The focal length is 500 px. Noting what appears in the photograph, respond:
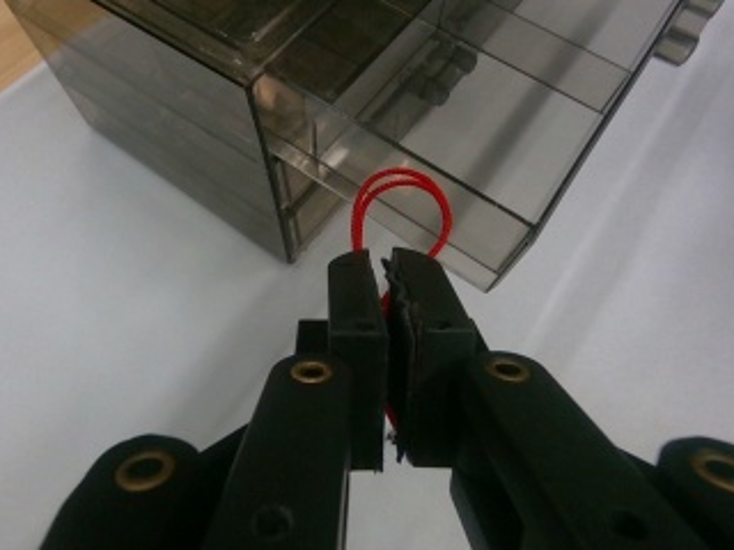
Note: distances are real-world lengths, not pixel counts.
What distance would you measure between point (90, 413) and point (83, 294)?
0.052m

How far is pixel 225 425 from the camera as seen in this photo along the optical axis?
187 millimetres

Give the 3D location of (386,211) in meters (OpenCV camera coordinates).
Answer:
(0.005, -0.017, 0.138)

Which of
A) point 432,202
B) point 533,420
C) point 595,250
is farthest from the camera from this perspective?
point 595,250

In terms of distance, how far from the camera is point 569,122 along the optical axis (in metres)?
0.256

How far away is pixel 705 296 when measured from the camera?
21.9cm

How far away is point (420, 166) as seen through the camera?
123mm

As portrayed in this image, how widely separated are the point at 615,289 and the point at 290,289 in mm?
138

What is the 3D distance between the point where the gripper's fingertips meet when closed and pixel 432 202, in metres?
0.034

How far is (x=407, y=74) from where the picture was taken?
0.675 feet

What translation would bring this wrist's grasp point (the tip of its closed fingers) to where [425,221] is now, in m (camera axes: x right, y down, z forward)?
(0.014, -0.022, 0.022)

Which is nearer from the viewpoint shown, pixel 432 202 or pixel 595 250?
pixel 432 202

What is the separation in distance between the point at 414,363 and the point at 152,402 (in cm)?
14.8

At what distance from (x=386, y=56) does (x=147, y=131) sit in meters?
0.099

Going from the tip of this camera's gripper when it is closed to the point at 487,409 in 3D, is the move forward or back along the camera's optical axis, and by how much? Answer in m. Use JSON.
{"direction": "back", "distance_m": 0.049}

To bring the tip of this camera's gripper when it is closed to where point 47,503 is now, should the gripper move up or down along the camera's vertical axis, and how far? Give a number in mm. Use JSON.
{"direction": "down", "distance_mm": 75}

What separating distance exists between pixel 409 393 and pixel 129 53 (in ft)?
0.455

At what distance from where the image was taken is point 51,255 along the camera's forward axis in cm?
21.3

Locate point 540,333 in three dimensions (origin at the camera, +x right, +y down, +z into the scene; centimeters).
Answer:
(7.0, 2.4, 20.9)

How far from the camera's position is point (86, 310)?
0.203 metres

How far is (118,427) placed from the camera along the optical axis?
0.605 feet

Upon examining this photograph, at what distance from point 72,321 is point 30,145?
4.03 inches

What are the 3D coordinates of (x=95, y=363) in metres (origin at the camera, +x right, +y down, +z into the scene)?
(-0.110, 0.036, 0.194)

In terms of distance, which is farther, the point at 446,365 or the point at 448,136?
the point at 448,136

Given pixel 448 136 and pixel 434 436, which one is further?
pixel 448 136

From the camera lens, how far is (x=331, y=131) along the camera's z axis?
0.437 feet

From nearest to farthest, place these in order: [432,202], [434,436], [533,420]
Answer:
1. [533,420]
2. [434,436]
3. [432,202]
